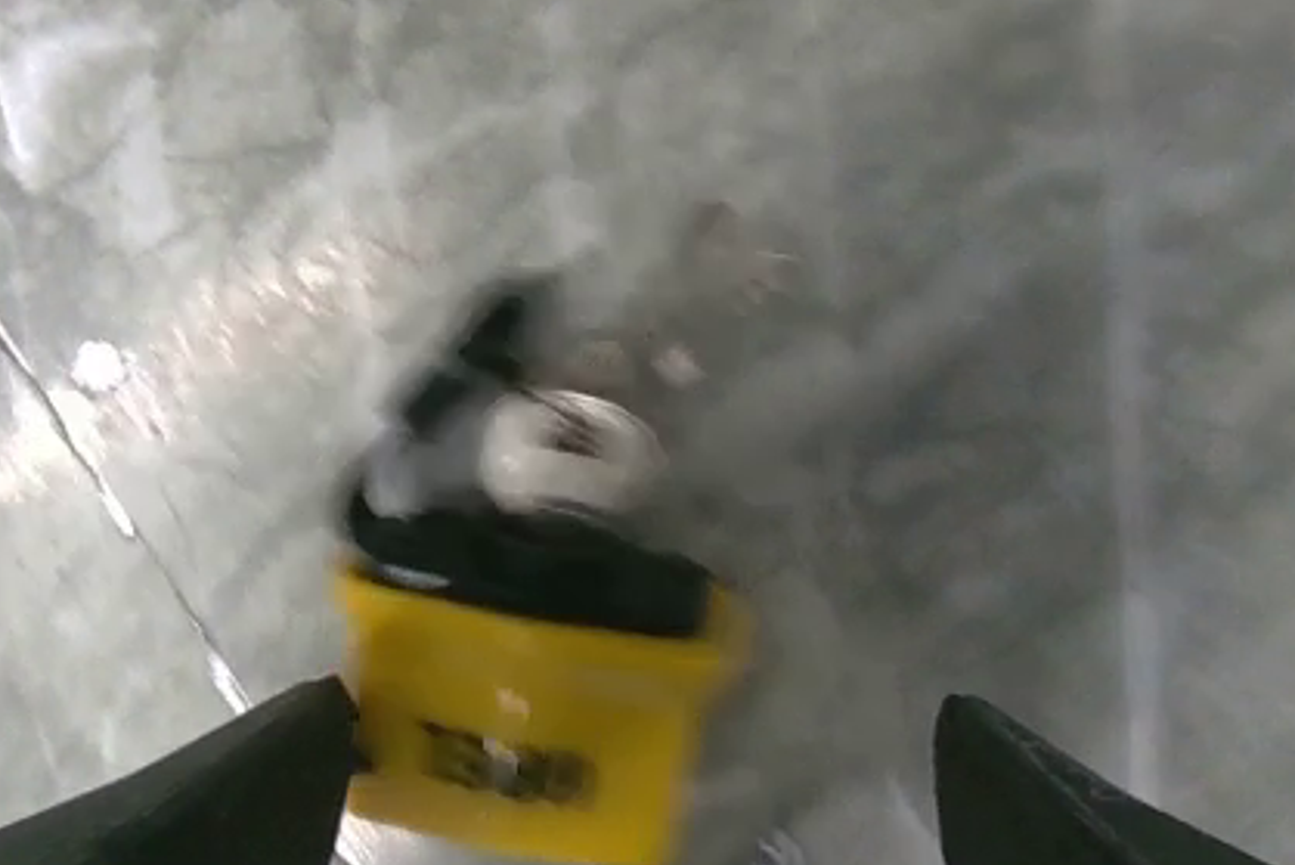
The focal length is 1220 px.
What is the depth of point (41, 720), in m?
0.172
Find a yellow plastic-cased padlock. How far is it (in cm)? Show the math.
Pixel: (518, 736)
Endpoints: (361, 718), (701, 732)
Size in the image = sqrt((701 - 361)^2 + (732 - 718)^2) = 340 px
Actual size ≈ 4.2 cm
Distance = focal length * actual size / size in the image = 1220 * 4.2 / 340 = 15.1 cm
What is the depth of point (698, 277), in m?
0.163
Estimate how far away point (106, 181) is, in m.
0.155
